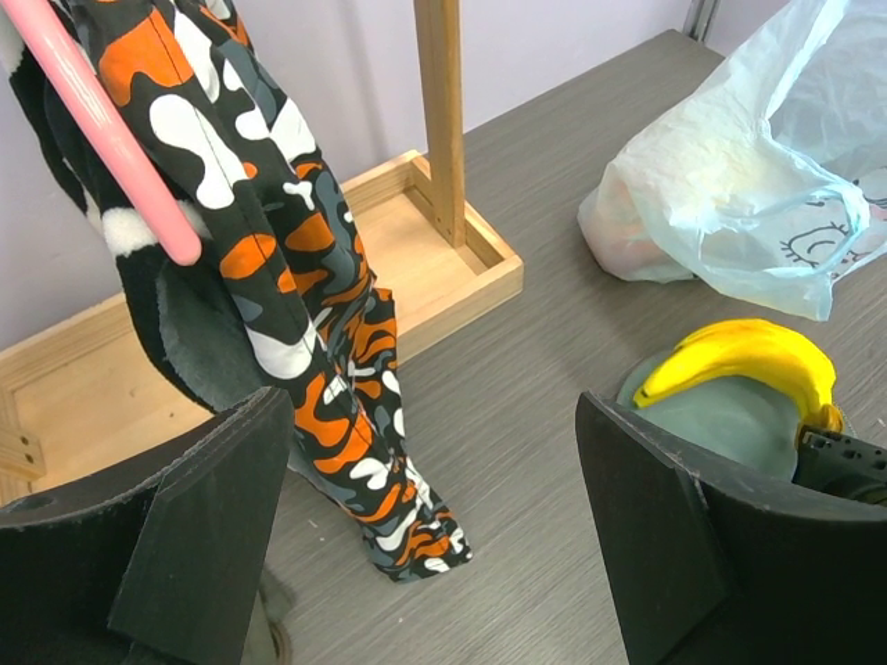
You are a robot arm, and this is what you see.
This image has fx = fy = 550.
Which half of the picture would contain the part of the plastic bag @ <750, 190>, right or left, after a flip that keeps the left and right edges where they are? Right
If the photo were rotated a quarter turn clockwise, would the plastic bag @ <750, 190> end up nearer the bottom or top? Bottom
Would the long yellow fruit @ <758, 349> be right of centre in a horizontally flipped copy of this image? No
